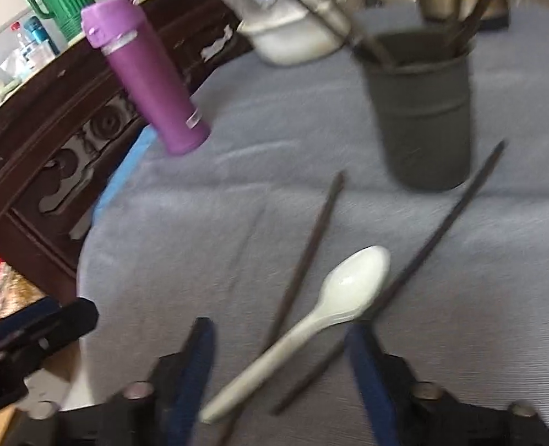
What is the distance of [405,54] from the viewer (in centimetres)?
20.2

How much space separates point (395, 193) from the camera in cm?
22.7

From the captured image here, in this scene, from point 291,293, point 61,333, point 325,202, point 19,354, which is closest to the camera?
point 19,354

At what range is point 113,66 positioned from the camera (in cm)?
31.3

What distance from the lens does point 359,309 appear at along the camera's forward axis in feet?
0.588

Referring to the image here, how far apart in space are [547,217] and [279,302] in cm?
18.3

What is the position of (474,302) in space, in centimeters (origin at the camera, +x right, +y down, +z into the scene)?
(10.7, 4.2, 15.4)

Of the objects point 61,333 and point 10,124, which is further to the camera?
point 10,124

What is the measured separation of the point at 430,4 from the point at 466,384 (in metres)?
0.486

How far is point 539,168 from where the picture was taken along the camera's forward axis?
18.8cm

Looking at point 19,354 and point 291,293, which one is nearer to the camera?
point 19,354

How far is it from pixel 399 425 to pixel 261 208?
0.717 feet

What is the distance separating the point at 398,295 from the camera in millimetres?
177

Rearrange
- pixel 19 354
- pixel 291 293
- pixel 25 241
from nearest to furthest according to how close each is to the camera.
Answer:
1. pixel 19 354
2. pixel 291 293
3. pixel 25 241

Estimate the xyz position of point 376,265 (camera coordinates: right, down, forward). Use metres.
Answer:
(0.058, 0.024, 0.186)

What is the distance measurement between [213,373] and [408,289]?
124mm

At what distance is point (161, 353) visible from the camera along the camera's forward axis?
21.1 centimetres

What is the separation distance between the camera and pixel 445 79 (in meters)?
0.162

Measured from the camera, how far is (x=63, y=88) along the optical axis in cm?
38.7

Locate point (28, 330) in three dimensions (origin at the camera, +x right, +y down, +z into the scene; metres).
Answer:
(-0.113, 0.048, 0.119)

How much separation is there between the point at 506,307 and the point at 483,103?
204mm

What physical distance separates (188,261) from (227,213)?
5.2 cm

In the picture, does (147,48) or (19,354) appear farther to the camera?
(147,48)
